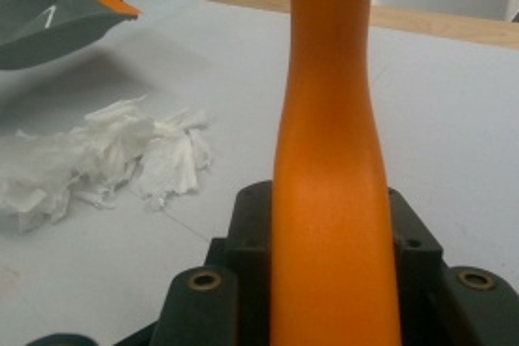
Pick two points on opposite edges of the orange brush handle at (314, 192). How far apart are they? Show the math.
Actual span ≈ 2.2 cm
Endpoints: (273, 194), (385, 191)
Span in pixels = sqrt((385 - 273)^2 + (194 - 191)^2) = 112 px
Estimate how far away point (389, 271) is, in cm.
7.3
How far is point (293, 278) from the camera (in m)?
0.07
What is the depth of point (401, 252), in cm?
7.7
